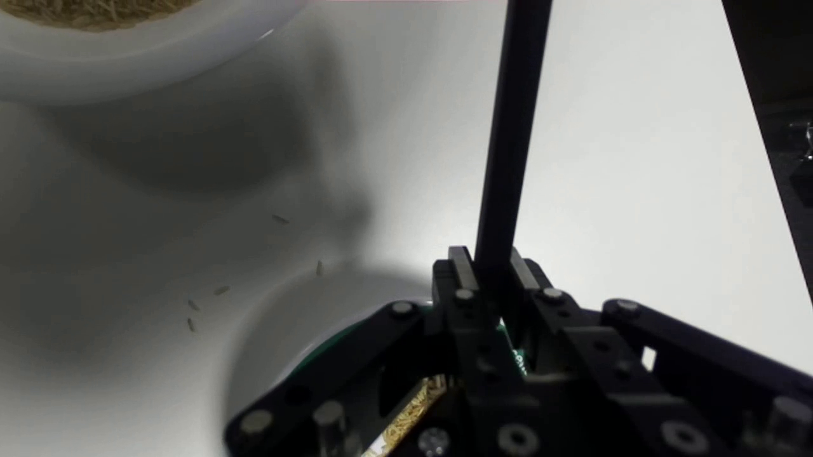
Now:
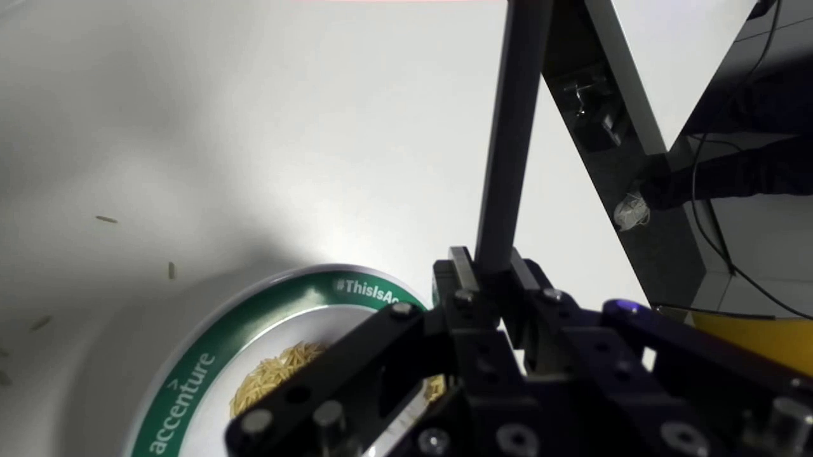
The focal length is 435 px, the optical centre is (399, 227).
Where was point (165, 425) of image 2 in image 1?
hidden
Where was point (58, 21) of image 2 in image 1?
[273, 52]
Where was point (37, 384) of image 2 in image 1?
[212, 335]
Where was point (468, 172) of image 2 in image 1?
[626, 219]
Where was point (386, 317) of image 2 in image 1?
on the gripper
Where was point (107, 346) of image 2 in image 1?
[261, 319]
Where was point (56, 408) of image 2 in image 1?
[221, 356]
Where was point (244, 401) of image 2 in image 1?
hidden
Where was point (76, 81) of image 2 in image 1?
[277, 102]
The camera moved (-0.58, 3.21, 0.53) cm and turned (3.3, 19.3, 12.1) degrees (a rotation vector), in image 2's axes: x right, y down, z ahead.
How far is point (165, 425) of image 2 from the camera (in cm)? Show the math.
Same point in image 1: hidden, so can't triangulate
Depth by eye ≈ 16.1 cm
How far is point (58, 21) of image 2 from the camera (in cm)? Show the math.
Same point in image 1: (273, 52)
Lens distortion: small
Corrected for the turn = (273, 52) rotated by (-3.3, -19.3, -12.1) degrees = (55, 102)
Parallax in y = 102 − 21 = 81 px
Pixels from centre = 102 − 227 = -125 px
Depth = (focal length × move down − pixels from centre × move ahead) / parallax = (435 × 3.21 − (-125) × 0.53) / 81 = (1396.35 − (-66.25)) / 81 = 1462.6 / 81 = 18.1 cm
